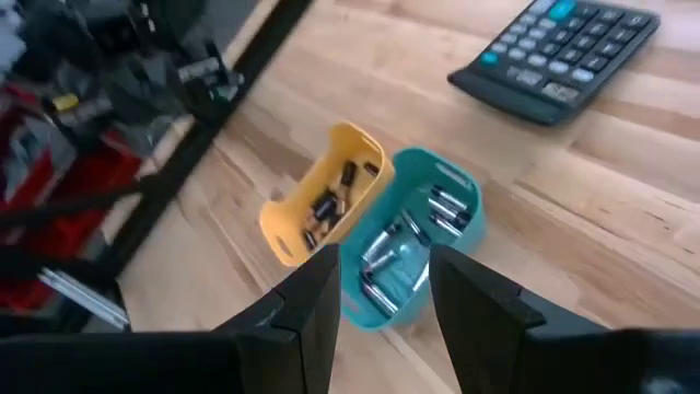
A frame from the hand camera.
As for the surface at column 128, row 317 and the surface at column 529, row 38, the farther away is the surface at column 128, row 317.
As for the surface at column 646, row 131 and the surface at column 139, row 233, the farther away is the surface at column 139, row 233.
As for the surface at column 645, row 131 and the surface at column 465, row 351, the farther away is the surface at column 645, row 131.
